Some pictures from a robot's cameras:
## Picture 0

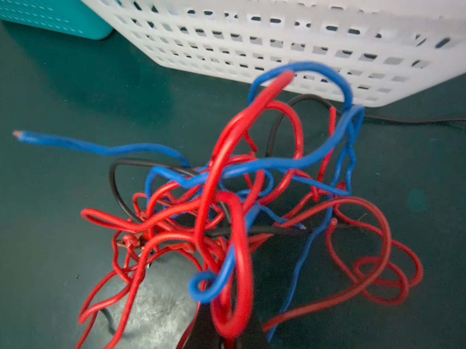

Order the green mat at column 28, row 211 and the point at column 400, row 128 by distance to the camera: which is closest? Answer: The point at column 400, row 128
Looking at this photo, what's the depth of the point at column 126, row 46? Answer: 19.7 centimetres
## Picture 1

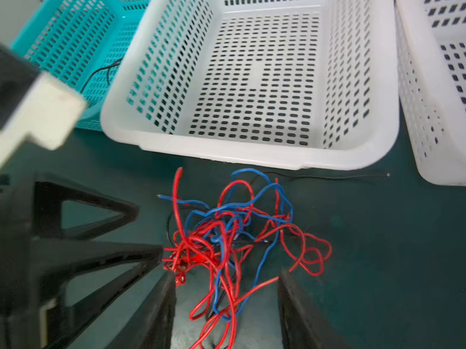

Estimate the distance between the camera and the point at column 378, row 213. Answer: 21.5 centimetres
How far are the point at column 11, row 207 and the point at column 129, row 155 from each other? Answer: 21.2 centimetres
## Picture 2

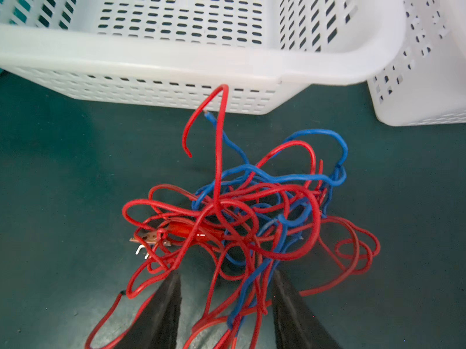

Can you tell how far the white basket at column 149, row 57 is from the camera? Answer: 8.0 centimetres
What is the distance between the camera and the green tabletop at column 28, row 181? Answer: 16.5 centimetres
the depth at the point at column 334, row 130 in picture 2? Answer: 19.4 centimetres
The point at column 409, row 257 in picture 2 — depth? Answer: 17.2 centimetres
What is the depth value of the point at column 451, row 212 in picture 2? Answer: 18.3 centimetres
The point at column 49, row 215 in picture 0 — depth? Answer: 16.3 centimetres
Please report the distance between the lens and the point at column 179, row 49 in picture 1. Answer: 28.2 centimetres
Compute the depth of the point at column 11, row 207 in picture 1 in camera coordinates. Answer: 11.0 centimetres
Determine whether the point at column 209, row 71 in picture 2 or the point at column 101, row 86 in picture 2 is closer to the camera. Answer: The point at column 209, row 71 in picture 2
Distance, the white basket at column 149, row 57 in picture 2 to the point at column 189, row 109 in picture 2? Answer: 11.0 centimetres
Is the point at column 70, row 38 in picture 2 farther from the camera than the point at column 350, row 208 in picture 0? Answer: No
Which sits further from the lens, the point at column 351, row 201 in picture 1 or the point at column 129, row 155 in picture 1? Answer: The point at column 129, row 155 in picture 1
